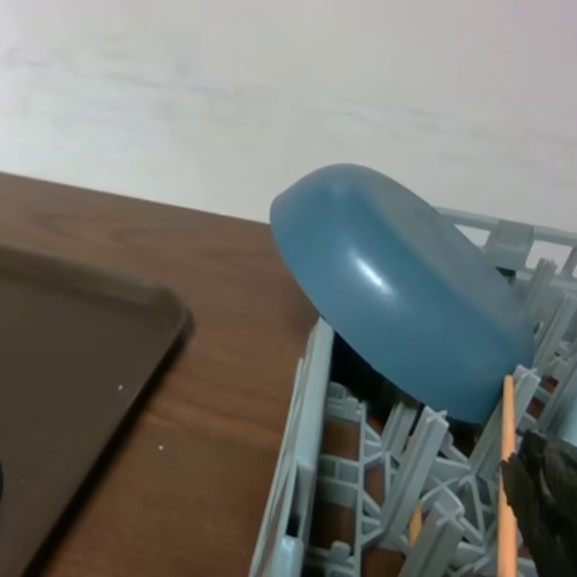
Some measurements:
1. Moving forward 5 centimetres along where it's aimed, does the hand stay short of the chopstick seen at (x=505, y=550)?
yes
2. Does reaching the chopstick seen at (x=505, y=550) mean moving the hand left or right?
right
